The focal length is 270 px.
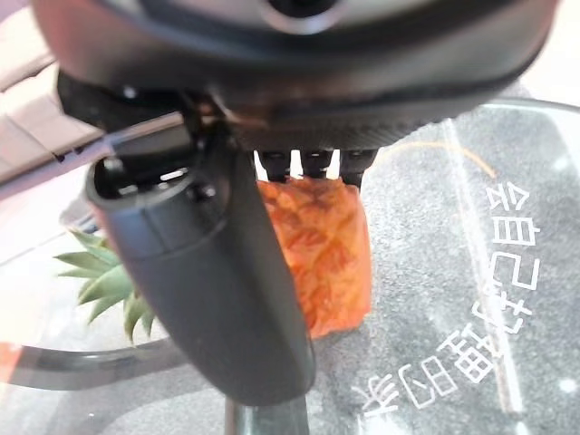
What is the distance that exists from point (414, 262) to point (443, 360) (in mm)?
60

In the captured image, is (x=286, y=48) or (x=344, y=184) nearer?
(x=286, y=48)

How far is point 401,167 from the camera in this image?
0.231m

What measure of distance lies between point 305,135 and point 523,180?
193mm

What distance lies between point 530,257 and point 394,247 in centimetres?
7.5

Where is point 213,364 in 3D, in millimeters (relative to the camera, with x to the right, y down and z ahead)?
(-18, 32, 64)

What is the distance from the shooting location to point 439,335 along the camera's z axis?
15.6 cm

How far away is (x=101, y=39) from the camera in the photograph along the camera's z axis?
38mm

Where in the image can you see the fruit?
(326, 239)

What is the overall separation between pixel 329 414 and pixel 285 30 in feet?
0.594

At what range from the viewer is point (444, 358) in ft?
0.490

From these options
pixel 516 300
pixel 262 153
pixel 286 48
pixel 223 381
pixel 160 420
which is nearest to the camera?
pixel 286 48

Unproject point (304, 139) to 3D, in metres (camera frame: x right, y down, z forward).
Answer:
(0.004, -0.022, 0.070)

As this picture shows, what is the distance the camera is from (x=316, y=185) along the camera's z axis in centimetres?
12.3

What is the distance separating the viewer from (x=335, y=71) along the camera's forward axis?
0.043 m

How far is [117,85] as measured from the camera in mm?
45

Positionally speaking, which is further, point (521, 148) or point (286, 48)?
point (521, 148)

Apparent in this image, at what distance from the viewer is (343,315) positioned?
119 millimetres
